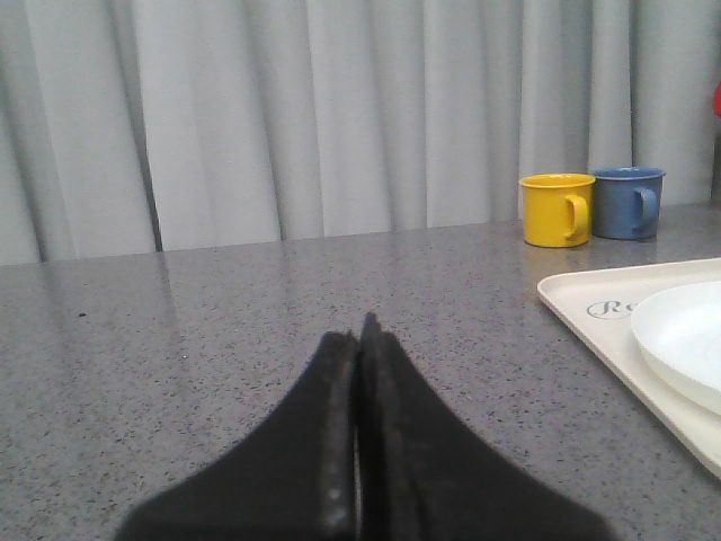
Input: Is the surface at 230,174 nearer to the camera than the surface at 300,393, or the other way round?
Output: the surface at 300,393
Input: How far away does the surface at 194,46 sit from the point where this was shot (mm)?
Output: approx. 640 millimetres
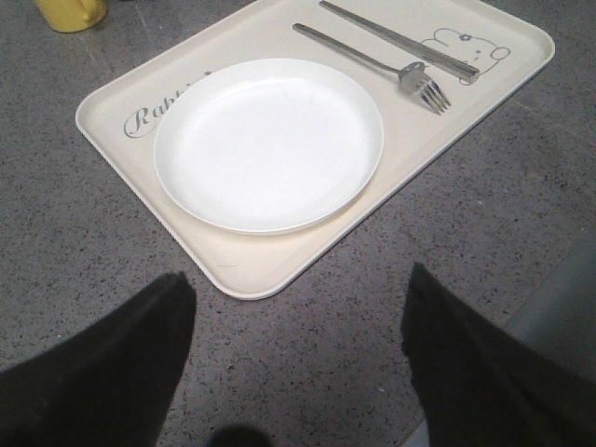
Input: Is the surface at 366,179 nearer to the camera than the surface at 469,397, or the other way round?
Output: the surface at 469,397
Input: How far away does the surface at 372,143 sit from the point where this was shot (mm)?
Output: approx. 362 millimetres
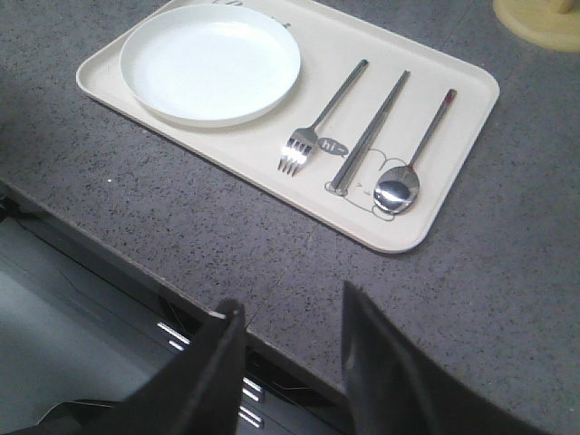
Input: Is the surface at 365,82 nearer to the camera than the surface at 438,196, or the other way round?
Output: the surface at 438,196
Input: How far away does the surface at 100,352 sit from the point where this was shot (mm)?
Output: approx. 1091 millimetres
